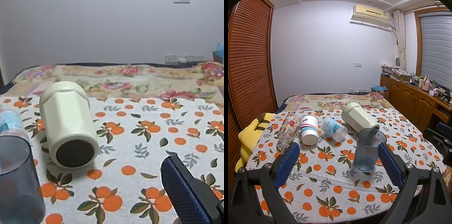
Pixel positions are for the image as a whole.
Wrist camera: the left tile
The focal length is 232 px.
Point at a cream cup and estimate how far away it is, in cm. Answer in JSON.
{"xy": [67, 129], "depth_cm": 30.1}
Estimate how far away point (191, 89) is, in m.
1.11
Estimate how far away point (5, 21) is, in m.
2.33
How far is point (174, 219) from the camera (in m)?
0.22
